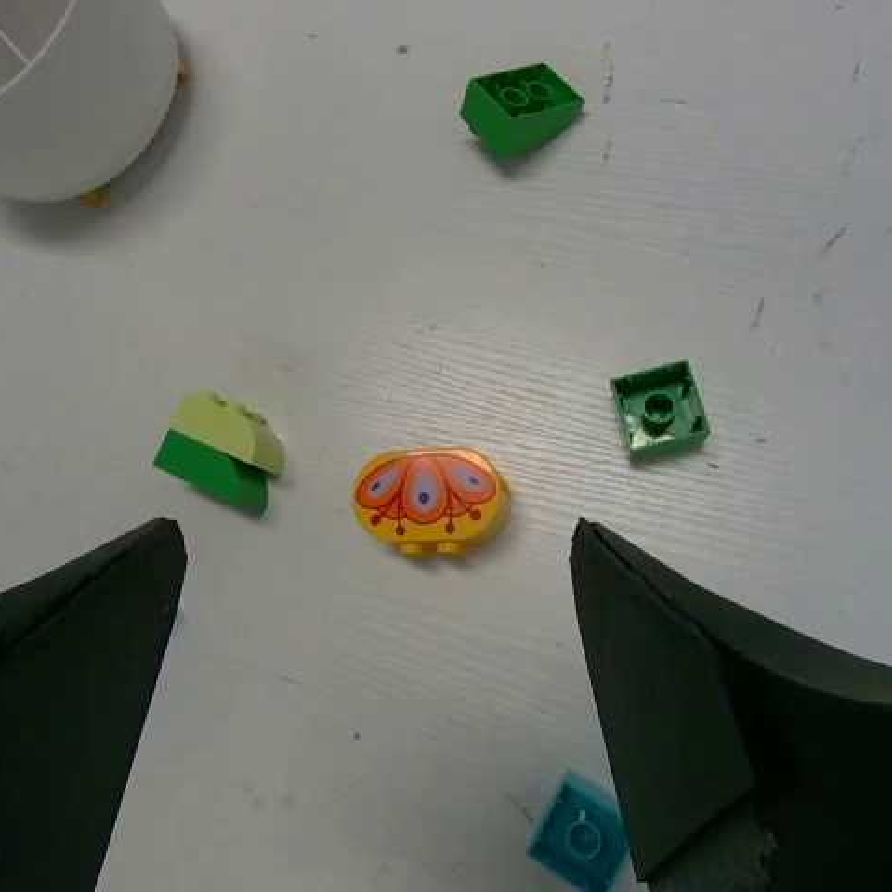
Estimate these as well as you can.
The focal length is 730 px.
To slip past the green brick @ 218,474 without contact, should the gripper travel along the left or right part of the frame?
right
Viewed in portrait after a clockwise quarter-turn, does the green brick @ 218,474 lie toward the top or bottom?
top
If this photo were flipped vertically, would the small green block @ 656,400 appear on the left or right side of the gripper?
right
